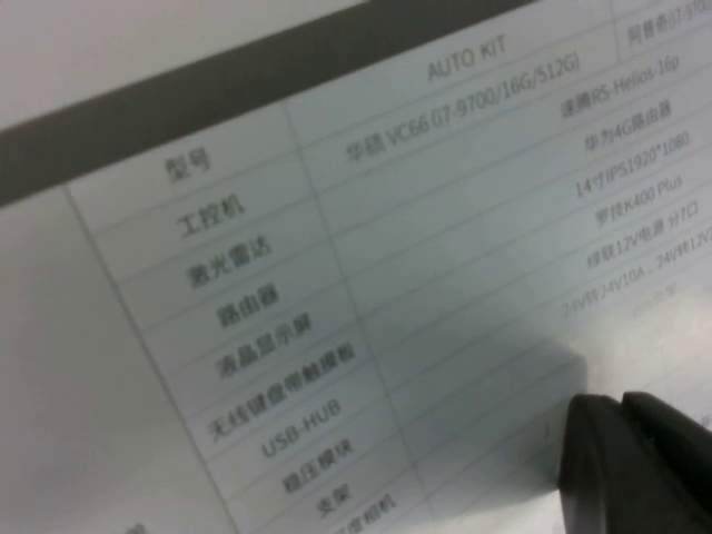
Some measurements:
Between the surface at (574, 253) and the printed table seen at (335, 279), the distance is 4.2 cm.
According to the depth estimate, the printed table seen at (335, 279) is 9.6 cm from the camera.
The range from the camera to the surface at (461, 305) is 10.5 cm.
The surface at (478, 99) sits 10.0 cm from the camera.
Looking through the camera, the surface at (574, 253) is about 11.1 cm away.
